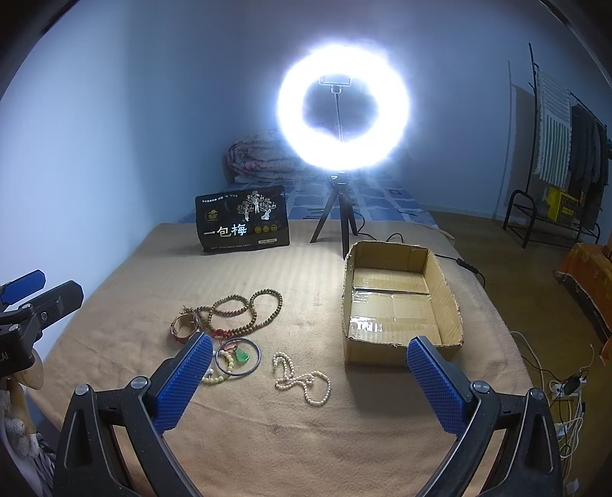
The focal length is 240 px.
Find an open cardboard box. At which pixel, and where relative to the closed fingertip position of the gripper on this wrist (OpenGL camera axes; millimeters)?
(397, 305), offset (161, -36, -274)

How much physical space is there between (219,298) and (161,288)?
16.3cm

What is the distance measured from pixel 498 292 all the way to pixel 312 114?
3.804ft

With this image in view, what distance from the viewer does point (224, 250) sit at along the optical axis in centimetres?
59.9

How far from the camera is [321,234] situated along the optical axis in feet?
2.184

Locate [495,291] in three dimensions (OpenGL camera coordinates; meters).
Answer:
(0.947, -0.130, -0.910)

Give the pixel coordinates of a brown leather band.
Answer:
(183, 324)

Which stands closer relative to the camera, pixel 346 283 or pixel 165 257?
pixel 346 283

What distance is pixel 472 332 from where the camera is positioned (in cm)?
33.6

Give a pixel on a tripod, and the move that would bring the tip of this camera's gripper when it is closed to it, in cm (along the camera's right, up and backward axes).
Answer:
(342, 190), offset (7.9, 21.4, -40.1)

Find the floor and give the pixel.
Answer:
[510,290]

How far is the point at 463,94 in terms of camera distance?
1180mm

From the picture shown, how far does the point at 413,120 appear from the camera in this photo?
1.421 metres

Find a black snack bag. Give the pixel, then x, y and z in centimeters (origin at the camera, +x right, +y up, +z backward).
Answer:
(243,220), at (-16.5, 11.6, -57.4)

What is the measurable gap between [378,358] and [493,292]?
1.046 m

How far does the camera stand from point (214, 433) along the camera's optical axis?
0.224 metres

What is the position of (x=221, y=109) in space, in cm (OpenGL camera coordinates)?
(-50.4, 90.7, -107.7)

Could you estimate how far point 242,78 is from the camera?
125.9cm

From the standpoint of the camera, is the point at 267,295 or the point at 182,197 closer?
the point at 267,295

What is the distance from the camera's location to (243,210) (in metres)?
0.568

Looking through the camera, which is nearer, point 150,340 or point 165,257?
point 150,340

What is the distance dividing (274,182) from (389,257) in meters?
0.956

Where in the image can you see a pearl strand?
(302, 377)
